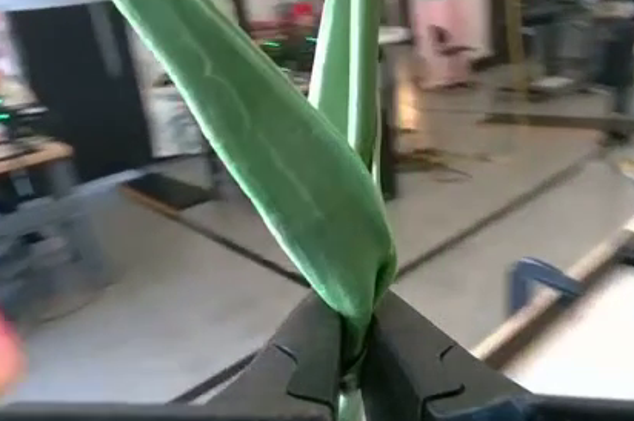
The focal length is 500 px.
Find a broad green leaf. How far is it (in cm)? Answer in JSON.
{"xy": [302, 175], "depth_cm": 8.5}
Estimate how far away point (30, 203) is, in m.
2.901
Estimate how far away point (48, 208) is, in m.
2.883
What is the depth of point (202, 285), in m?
2.785
